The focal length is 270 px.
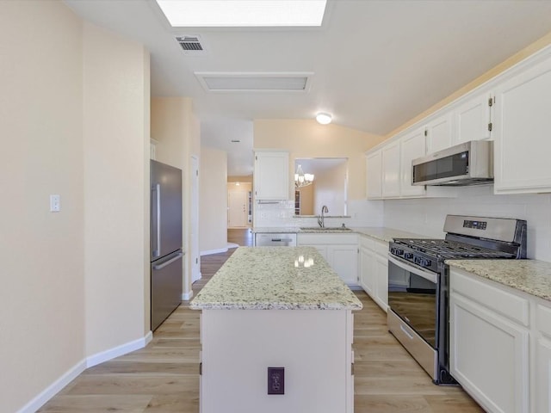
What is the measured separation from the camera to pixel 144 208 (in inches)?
92.0

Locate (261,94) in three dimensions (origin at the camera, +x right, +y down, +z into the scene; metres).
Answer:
(-0.17, -1.36, 3.30)

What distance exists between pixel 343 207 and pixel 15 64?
13.1ft

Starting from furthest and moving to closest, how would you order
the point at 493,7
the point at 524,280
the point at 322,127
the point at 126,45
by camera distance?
the point at 322,127 > the point at 126,45 > the point at 493,7 > the point at 524,280

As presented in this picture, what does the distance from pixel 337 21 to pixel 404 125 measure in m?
2.26

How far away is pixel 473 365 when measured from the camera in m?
1.66

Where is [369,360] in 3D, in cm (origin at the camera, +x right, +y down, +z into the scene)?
(76, 125, 220)

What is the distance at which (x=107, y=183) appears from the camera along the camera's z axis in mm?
2195

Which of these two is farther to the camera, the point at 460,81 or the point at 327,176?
the point at 327,176

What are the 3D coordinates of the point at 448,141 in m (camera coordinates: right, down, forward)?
(1.49, -0.56, 2.33)

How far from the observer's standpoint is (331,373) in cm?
117

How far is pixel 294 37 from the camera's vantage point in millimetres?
2215

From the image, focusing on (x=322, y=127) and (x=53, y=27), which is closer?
(x=53, y=27)

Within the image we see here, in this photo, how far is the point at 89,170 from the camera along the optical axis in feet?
7.04

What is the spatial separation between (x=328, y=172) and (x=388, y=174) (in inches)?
46.9

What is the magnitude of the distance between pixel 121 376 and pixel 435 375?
7.46 ft

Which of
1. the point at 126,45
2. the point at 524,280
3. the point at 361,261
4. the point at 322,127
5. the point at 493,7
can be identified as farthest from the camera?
the point at 322,127

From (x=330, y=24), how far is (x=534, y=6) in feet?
4.12

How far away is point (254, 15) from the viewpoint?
2.03 metres

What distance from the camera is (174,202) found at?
3.08m

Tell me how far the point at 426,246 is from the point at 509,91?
1211 millimetres

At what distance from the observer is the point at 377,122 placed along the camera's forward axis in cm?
388

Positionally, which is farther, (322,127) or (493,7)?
(322,127)
